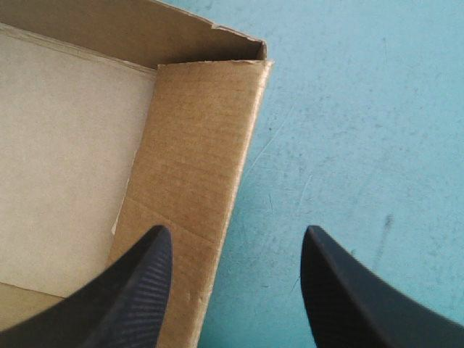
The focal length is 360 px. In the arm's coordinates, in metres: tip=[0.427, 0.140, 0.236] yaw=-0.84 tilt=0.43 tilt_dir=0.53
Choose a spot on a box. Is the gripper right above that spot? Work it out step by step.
Box: pixel (131, 97)
Spot straight below the gripper: (228, 237)
Error right in the picture ≈ -0.064 m
Error up in the picture ≈ 0.084 m
Picture right, in the arm's axes = (cos(yaw), sin(yaw)) = (cos(-0.84), sin(-0.84)) = (0.667, -0.745)
Picture up, in the arm's axes = (-sin(yaw), cos(yaw)) = (0.745, 0.667)
Move = error right · picture right + error up · picture up = -0.064 · (0.667, -0.745) + 0.084 · (0.745, 0.667) = (0.020, 0.104) m
Goal = tip + move = (0.427, 0.140) + (0.020, 0.104) = (0.447, 0.244) m
Length of the move = √(0.020² + 0.104²) = 0.106 m
Lined up (within 0.02 m)? 0.106 ≥ 0.02, so no
